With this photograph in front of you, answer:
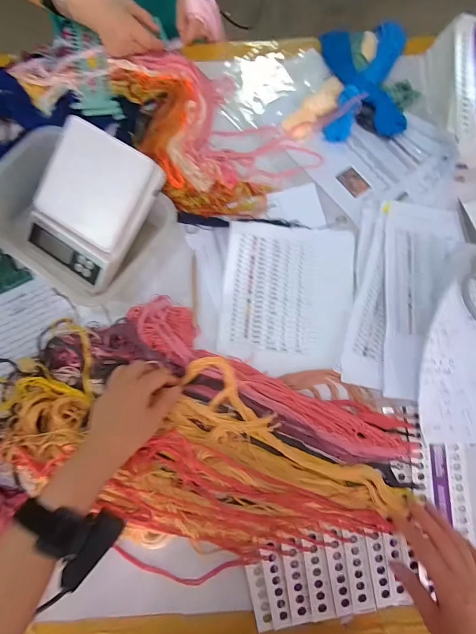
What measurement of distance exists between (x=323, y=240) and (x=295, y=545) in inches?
17.71

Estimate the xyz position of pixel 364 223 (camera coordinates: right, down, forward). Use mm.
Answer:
(208, -153, 531)

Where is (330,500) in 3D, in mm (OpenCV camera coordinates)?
(123, 244, 431)

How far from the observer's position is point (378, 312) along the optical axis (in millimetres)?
505

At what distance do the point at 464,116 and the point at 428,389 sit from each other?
42.4 cm

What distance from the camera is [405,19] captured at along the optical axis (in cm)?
187.0

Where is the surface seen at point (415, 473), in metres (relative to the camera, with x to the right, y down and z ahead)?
(0.247, 0.217, 0.451)

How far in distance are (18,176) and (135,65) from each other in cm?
31.0

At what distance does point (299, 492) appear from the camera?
1.414 feet

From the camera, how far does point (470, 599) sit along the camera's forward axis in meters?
0.35

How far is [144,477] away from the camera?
1.326 feet

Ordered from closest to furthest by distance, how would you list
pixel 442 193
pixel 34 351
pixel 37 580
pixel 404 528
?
pixel 37 580
pixel 404 528
pixel 34 351
pixel 442 193

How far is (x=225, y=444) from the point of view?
436 mm

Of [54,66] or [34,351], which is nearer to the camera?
[34,351]

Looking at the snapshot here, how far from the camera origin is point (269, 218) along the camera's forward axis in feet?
1.81

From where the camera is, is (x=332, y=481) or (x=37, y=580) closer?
(x=37, y=580)

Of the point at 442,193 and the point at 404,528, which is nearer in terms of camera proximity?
the point at 404,528

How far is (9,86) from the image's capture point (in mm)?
547

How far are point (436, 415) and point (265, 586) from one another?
1.083 feet

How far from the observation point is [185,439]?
1.379 feet

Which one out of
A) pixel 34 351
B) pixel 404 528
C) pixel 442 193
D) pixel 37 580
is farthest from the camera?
pixel 442 193

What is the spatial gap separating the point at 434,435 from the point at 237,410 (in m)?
0.28

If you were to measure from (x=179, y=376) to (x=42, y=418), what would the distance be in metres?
0.18
